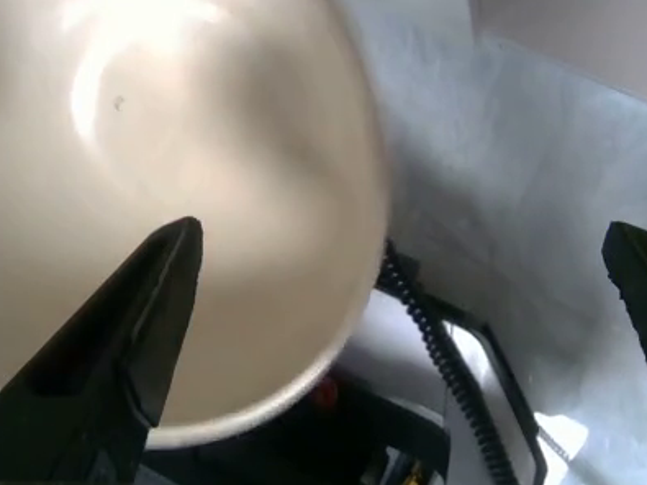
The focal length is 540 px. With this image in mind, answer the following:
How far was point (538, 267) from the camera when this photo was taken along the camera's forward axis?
69.6 centimetres

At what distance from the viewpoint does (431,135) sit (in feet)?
2.371

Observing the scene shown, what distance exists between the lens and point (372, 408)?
55.8 centimetres

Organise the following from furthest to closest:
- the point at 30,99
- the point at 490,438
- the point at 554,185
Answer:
the point at 554,185, the point at 490,438, the point at 30,99

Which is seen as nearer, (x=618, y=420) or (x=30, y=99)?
(x=30, y=99)

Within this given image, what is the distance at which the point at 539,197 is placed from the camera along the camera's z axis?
687mm

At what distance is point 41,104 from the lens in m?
0.156

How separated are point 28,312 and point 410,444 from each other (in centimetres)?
47.0

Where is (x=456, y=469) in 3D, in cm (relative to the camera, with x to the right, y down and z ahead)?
(13.0, 22.3, 51.2)

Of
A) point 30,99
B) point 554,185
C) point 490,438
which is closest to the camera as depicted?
point 30,99

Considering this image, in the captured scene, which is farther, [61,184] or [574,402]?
[574,402]

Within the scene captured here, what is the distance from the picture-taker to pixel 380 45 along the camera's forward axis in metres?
0.732

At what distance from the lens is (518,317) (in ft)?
2.332

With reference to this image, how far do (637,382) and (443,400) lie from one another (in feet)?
1.094

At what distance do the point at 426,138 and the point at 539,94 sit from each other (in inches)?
6.17

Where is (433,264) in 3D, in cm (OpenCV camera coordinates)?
(15.4, 3.1, 73.9)

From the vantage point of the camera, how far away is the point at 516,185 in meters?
0.695

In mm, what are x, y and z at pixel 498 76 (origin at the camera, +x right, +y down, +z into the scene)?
(232, -220, 690)

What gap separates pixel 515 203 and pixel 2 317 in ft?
2.129

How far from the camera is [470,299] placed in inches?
28.64

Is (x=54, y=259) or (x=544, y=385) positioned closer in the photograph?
(x=54, y=259)

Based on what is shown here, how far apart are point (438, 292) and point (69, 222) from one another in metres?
0.630

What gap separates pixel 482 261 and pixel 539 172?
0.458 ft
